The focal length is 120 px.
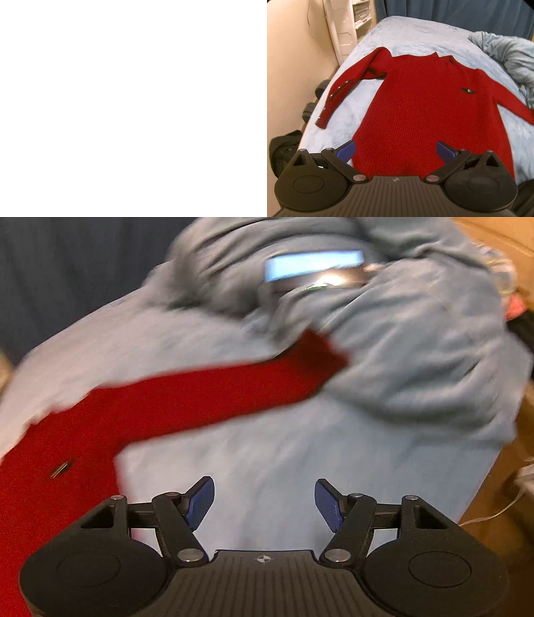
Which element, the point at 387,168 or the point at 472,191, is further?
the point at 387,168

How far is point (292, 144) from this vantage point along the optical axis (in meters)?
0.394

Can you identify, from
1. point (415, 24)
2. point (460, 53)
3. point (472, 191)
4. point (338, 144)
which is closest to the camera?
point (472, 191)

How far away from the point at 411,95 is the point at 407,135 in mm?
133

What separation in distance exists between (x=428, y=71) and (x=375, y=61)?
206 millimetres

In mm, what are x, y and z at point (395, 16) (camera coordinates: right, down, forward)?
(-16, -1021, 1032)

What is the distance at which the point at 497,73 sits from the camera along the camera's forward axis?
0.553 m

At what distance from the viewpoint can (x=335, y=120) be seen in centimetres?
33.5

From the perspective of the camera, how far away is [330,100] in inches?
12.90

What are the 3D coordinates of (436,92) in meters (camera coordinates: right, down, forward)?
(0.133, -0.067, 0.398)

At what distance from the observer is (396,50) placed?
0.576 meters

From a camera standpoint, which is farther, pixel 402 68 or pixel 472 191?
pixel 402 68

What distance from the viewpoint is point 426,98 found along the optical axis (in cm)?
38.0

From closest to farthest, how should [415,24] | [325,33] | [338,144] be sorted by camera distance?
[338,144] → [325,33] → [415,24]

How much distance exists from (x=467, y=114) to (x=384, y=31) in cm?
79.0

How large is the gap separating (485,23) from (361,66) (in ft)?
4.788

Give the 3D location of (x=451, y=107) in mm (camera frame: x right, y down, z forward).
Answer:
(172, -18, 371)

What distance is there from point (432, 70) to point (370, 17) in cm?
113.4

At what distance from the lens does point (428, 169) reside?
0.259 metres

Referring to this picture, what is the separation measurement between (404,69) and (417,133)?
0.844 ft

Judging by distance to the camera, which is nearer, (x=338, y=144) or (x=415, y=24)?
(x=338, y=144)

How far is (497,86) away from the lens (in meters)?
0.446

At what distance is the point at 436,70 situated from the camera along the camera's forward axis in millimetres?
464
